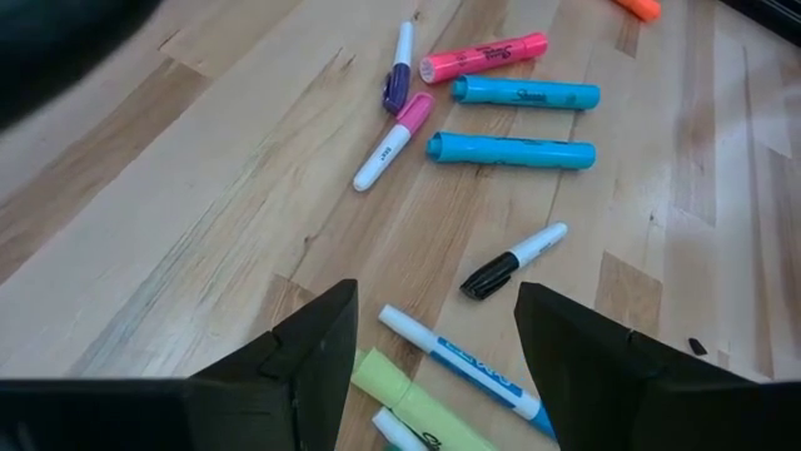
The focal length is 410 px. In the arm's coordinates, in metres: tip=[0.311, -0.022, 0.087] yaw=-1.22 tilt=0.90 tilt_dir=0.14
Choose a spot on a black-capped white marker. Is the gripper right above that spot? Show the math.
Black-capped white marker: at (491, 277)
Spot straight below the gripper: (378, 365)
Error right in the image: about 0.062 m
Error up in the image: about 0.049 m
Image right, in the arm's axes = (cos(yaw), sin(yaw)) = (cos(-1.22), sin(-1.22)) = (0.344, -0.939)
Image up, in the arm's axes = (-sin(yaw), cos(yaw)) = (0.939, 0.344)
Move = error right * image right + error up * image up = 0.062 * (0.344, -0.939) + 0.049 * (0.939, 0.344) = (0.067, -0.041) m
Goal = tip + move = (0.311, -0.022) + (0.067, -0.041) = (0.378, -0.063) m
Distance to move = sqrt(0.067^2 + (-0.041)^2) = 0.079 m
Lined up (within 0.02 m)? 0.079 >= 0.02, so no
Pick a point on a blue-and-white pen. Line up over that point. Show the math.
Blue-and-white pen: at (459, 362)
Spot straight below the gripper: (378, 365)
Error right in the image: about 0.042 m
Error up in the image: about 0.004 m
Image right, in the arm's axes = (cos(yaw), sin(yaw)) = (cos(-1.22), sin(-1.22)) = (0.344, -0.939)
Image up, in the arm's axes = (-sin(yaw), cos(yaw)) = (0.939, 0.344)
Move = error right * image right + error up * image up = 0.042 * (0.344, -0.939) + 0.004 * (0.939, 0.344) = (0.018, -0.038) m
Goal = tip + move = (0.311, -0.022) + (0.018, -0.038) = (0.329, -0.060) m
Distance to move = sqrt(0.018^2 + (-0.038)^2) = 0.042 m
Already lined up (within 0.02 m)? 0.042 >= 0.02, so no
